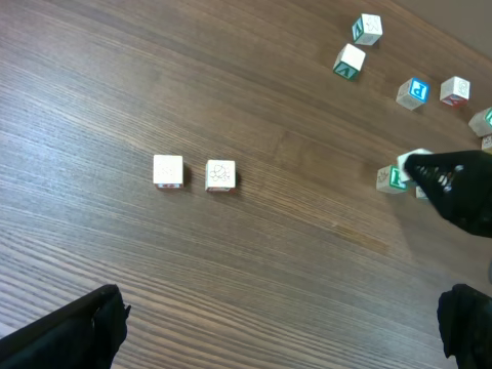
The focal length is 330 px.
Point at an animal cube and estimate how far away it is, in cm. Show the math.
Position in the image: (352, 55)
Endpoints: (342, 76), (356, 48)
Size in the image = √((356 - 342)² + (76 - 48)²) = 31 px
Actual size ≈ 4.1 cm
Depth = focal length · actual size / size in the image = 330 · 4.1 / 31 = 43.6 cm
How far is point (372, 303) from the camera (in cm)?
42.5
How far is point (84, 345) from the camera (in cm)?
7.8
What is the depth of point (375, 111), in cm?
47.9
